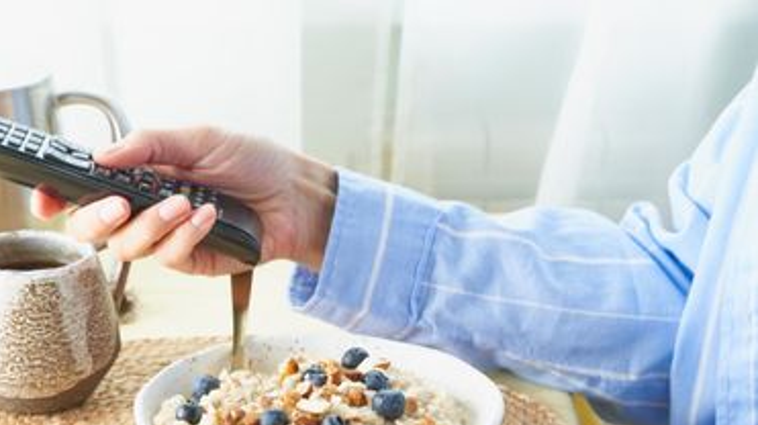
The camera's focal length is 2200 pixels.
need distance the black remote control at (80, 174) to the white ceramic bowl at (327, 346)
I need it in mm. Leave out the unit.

170

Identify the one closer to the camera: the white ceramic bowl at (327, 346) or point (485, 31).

white ceramic bowl at (327, 346)

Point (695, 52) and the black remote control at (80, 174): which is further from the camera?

point (695, 52)

